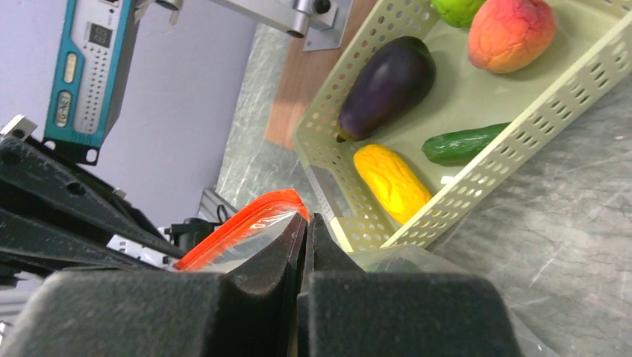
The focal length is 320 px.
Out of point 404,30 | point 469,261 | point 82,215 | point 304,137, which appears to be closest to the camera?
point 82,215

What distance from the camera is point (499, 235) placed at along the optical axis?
0.942 ft

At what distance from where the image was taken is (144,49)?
28.00 inches

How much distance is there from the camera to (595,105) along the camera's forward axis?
24.7cm

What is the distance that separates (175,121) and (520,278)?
76.1 cm

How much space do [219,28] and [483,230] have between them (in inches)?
29.66

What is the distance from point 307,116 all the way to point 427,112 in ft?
0.478

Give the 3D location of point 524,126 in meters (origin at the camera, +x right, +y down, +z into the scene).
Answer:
(0.142, -0.036, 0.216)

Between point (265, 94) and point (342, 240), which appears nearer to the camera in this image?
point (342, 240)

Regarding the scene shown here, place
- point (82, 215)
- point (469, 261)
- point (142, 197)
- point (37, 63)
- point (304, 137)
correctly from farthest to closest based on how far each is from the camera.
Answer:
1. point (142, 197)
2. point (37, 63)
3. point (304, 137)
4. point (469, 261)
5. point (82, 215)

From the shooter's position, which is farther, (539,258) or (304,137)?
(304,137)

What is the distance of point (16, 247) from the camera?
17.5 cm

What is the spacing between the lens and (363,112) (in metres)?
0.365

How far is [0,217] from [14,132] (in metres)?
0.050

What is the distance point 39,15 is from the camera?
60.6 centimetres

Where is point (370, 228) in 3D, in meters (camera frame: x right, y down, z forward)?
(0.059, 0.054, 0.351)

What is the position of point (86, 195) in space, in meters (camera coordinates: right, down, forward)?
(-0.139, 0.010, 0.197)

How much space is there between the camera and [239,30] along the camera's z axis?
81.8cm

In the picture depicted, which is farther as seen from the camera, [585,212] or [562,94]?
[585,212]

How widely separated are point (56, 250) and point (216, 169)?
27.66 inches

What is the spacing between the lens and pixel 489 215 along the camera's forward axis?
296mm

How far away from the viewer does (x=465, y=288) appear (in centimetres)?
3.2

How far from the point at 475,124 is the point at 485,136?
0.039 meters
